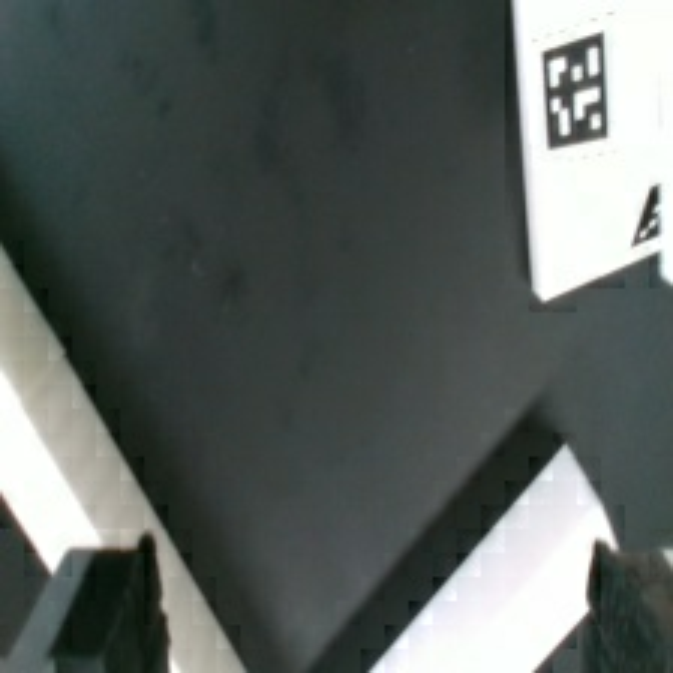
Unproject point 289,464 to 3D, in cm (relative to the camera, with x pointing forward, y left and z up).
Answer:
(20.6, 2.2, -3.3)

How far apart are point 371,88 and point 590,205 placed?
8.4 cm

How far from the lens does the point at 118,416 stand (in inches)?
7.89

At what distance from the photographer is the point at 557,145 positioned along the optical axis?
0.566 feet

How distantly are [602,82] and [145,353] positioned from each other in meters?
0.18

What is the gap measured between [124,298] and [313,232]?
7.8cm

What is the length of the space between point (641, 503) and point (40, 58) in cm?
26.9

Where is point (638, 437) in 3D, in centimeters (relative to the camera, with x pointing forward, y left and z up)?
(20.9, -13.0, -2.6)

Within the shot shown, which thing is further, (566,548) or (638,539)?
(638,539)

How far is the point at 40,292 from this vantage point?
0.625ft

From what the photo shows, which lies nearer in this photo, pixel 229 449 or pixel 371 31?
pixel 371 31

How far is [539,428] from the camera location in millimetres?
207

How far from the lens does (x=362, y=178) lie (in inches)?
7.35

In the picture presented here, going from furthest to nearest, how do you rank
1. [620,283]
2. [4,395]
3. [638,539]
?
[638,539]
[620,283]
[4,395]

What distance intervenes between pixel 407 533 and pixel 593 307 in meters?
0.10

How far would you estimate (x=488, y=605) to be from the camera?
19.4 cm

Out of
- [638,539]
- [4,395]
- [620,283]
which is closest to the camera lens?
[4,395]

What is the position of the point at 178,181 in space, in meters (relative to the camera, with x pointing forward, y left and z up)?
(0.185, 0.063, 0.033)

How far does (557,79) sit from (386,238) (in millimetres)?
69

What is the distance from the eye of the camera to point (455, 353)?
0.656 ft

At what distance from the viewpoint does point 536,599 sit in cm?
18.4

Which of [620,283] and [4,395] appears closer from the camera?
[4,395]

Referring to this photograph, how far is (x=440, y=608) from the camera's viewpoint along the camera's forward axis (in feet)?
0.69
